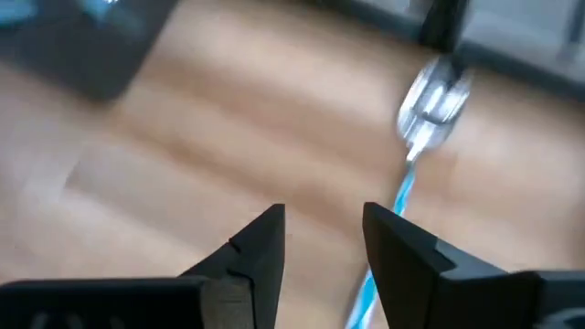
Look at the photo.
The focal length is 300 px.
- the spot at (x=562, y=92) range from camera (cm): 20.8
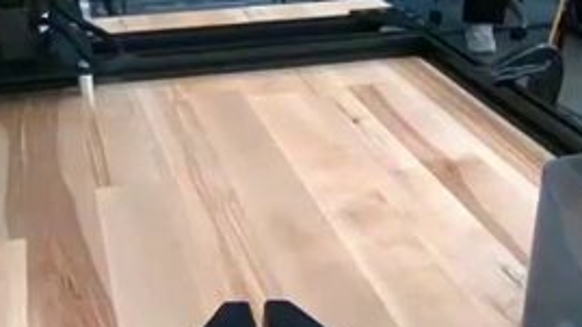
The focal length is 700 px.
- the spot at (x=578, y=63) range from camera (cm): 316.9
